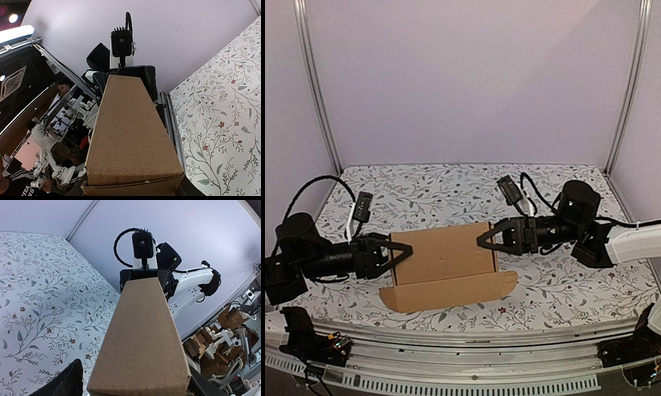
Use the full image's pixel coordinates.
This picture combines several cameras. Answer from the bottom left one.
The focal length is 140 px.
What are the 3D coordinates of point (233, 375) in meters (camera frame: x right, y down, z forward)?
(1.177, 0.900, 1.094)

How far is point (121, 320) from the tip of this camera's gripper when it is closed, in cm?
3.7

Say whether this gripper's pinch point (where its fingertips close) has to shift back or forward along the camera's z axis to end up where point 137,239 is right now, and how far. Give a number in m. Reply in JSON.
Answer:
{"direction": "forward", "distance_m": 0.142}

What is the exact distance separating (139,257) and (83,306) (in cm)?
32.9

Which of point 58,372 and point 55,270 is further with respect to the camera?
point 55,270

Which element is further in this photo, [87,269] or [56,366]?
[87,269]

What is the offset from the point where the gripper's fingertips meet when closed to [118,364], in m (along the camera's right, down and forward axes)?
(-0.006, -0.018, -0.027)

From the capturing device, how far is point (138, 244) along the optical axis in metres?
0.242

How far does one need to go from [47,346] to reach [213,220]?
931 mm

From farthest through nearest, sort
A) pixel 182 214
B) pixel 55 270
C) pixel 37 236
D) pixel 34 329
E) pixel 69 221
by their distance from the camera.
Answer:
pixel 69 221 → pixel 182 214 → pixel 37 236 → pixel 55 270 → pixel 34 329

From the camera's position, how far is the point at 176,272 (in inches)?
16.84

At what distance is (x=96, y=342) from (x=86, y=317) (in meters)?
0.102

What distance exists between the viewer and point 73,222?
79.0 centimetres

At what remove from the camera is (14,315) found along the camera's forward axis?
0.888 feet

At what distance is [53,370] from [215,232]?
92.1cm

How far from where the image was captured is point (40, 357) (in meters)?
0.257

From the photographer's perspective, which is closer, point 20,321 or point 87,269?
point 20,321

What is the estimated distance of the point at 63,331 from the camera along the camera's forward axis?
1.178 feet

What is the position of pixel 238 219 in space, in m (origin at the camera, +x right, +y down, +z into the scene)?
(0.634, -0.448, 0.553)

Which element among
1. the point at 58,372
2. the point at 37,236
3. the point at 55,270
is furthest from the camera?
the point at 37,236

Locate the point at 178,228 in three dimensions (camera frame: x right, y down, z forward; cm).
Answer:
(27.3, -37.2, 68.0)

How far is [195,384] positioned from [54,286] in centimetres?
51.3

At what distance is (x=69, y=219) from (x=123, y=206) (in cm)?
34.8

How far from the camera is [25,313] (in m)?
0.302

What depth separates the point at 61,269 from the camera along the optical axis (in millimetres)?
561

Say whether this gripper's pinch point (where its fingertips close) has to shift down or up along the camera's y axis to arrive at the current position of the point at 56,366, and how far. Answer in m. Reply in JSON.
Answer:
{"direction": "down", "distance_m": 0.115}

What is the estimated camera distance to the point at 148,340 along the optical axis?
78 mm
